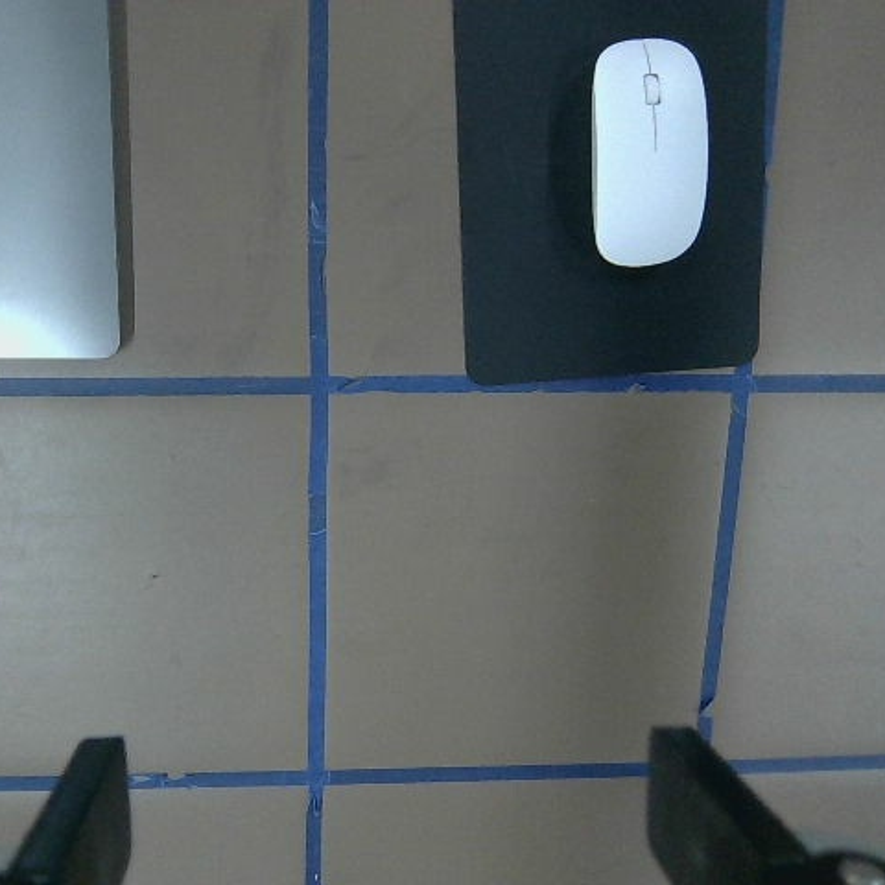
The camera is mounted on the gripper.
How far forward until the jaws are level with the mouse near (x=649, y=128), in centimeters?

28.4 centimeters

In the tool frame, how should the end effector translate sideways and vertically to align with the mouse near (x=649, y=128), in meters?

0.150 meters to the right and 0.182 meters up

